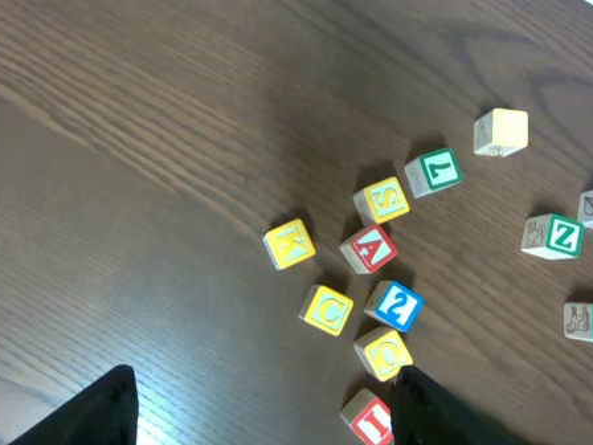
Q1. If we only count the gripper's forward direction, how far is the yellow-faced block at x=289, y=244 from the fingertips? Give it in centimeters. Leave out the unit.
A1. 22.3

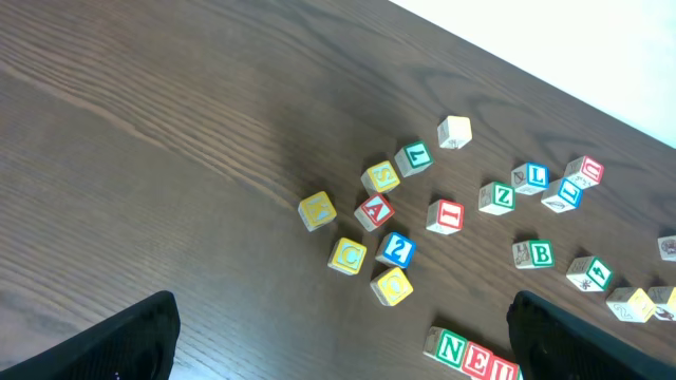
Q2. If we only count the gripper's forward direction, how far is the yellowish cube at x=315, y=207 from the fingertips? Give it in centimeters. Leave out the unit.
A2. 24.7

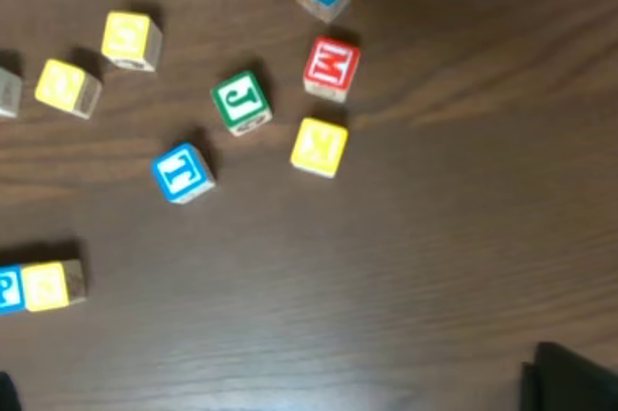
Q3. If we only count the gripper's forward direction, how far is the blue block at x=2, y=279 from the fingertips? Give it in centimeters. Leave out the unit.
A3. 24.0

